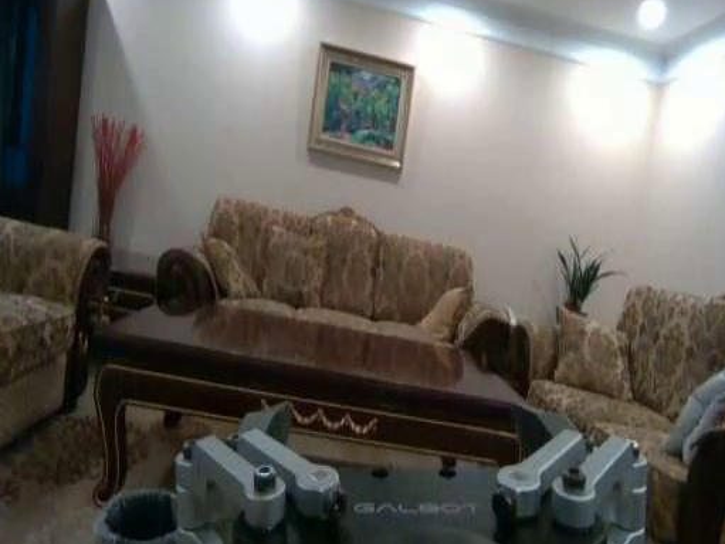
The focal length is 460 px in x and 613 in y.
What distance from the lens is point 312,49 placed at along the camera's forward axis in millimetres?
3721

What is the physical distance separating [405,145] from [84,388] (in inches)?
101.28

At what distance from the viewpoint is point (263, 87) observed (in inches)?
146.15

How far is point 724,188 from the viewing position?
307.5cm

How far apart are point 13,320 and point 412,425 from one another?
62.64 inches

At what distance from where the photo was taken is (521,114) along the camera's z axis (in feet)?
12.590

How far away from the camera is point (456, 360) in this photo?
239.8cm

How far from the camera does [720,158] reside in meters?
3.153

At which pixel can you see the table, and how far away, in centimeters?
[302, 357], 188.0 centimeters

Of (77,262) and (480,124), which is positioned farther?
(480,124)

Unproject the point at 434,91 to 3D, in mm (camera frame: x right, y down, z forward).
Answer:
(607, -1130, 3794)

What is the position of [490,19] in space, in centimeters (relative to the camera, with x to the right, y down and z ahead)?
(107.5, -159.4, 379.1)

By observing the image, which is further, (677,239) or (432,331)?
(677,239)

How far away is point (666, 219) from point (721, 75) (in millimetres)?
864

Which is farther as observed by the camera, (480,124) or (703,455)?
(480,124)

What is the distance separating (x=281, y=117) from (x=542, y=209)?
2269mm

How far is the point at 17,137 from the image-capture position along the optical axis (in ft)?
10.778

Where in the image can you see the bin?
(142,541)

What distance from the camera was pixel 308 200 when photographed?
12.390ft
